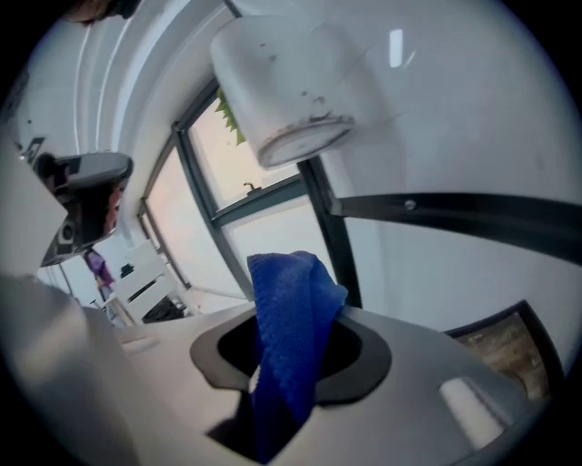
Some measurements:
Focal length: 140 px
For this image, is the surface at [248, 183] less than 40 centimetres away from the camera?
Answer: No.
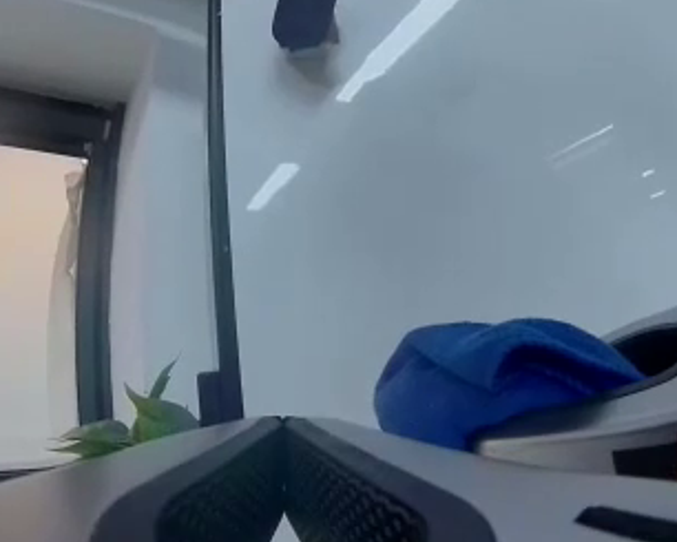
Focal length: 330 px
For this image, is the surface at [120, 23] less than 20 centimetres away from the camera?
Answer: No.
